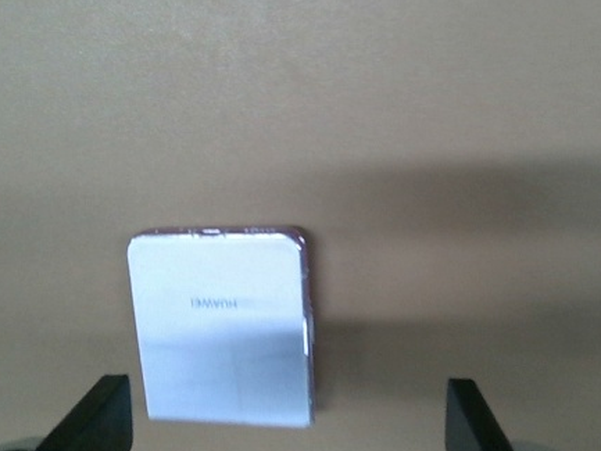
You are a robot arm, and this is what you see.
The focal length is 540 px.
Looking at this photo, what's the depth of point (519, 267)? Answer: Maybe 0.218 m.
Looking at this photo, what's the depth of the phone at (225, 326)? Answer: Maybe 0.221 m.
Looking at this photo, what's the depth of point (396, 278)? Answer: Maybe 0.227 m.
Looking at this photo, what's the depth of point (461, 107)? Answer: Maybe 0.207 m.
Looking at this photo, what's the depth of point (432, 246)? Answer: Maybe 0.221 m.
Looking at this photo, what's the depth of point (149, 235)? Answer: Maybe 0.219 m.
